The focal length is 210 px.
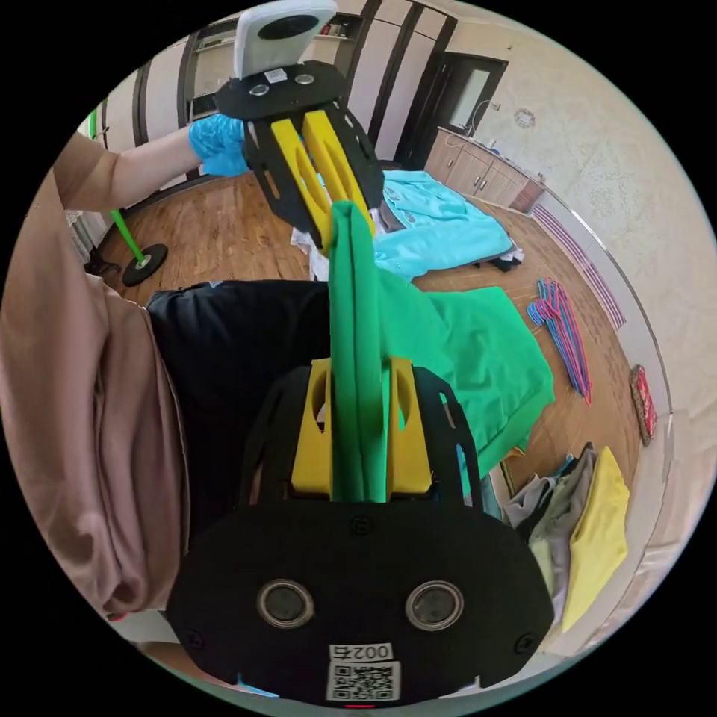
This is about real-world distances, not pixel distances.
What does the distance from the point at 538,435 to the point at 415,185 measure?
87.0cm

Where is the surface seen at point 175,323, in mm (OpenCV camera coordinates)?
(-210, -45, 179)

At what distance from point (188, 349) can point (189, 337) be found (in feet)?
0.047

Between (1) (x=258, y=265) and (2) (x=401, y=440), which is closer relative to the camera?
(2) (x=401, y=440)

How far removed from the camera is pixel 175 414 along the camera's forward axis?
0.519 ft

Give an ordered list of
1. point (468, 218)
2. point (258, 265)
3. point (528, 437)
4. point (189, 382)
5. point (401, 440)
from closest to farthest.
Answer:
point (401, 440), point (189, 382), point (528, 437), point (468, 218), point (258, 265)

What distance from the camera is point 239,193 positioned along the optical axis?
4.290ft

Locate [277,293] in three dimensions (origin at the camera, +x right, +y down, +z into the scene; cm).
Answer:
(-11.1, -9.3, 25.5)

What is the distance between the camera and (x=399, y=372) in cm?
10.4

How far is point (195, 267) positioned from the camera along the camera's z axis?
0.918 m

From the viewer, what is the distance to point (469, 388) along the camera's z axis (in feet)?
0.981

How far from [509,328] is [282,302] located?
1.395 ft

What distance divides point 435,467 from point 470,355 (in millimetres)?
305

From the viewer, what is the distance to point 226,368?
0.656 feet

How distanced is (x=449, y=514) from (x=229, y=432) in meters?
0.221

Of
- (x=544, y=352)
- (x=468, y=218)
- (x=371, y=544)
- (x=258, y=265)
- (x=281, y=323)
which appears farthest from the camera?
(x=258, y=265)

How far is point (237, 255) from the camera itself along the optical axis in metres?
1.001

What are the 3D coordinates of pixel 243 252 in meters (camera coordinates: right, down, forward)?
(-0.696, -0.651, 1.014)

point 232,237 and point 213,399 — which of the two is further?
point 232,237

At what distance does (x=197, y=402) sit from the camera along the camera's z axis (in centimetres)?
18.1

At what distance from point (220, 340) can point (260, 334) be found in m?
0.047

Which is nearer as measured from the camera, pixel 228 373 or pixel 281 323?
pixel 228 373

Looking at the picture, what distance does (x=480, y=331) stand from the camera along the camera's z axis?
0.344 metres
